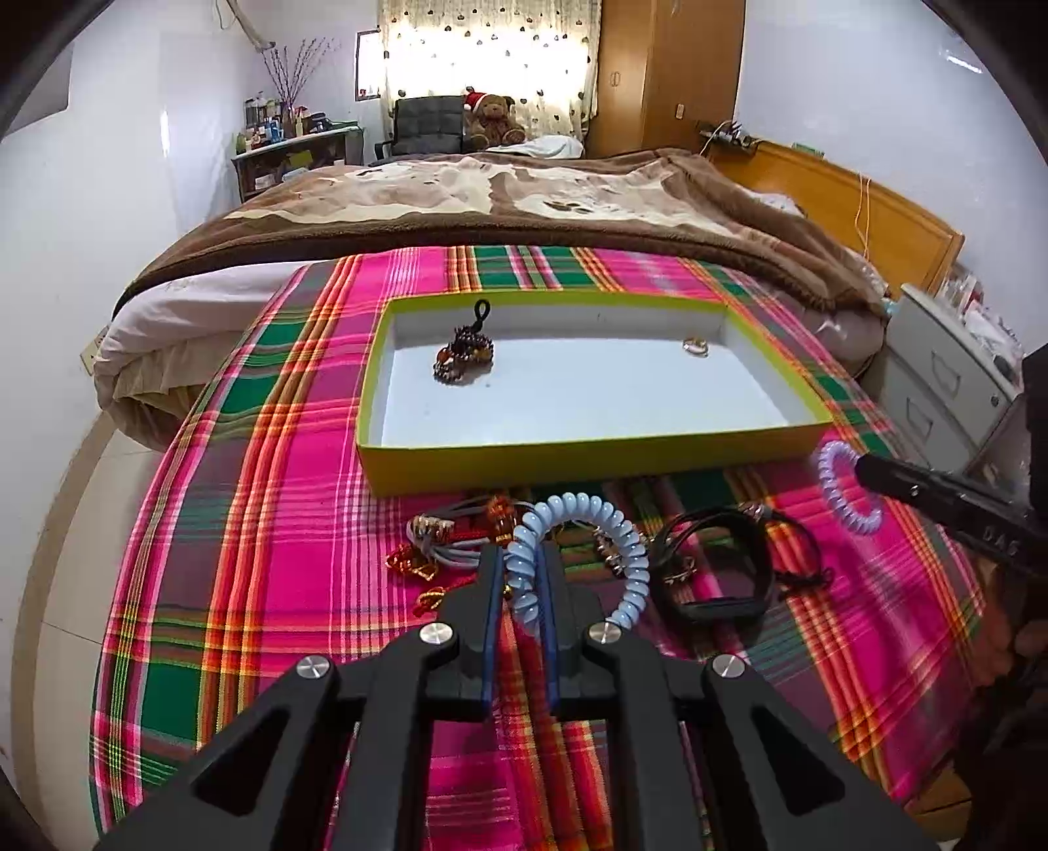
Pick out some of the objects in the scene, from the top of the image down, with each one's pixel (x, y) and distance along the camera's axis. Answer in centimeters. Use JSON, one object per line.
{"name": "brown teddy bear", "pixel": [490, 123], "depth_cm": 184.0}
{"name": "black office chair", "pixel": [433, 124], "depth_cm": 176.7}
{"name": "brown patterned blanket", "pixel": [662, 201], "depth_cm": 110.2}
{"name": "yellow-green white box", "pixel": [580, 385], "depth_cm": 25.1}
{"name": "black wristband", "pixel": [747, 524], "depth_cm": 16.3}

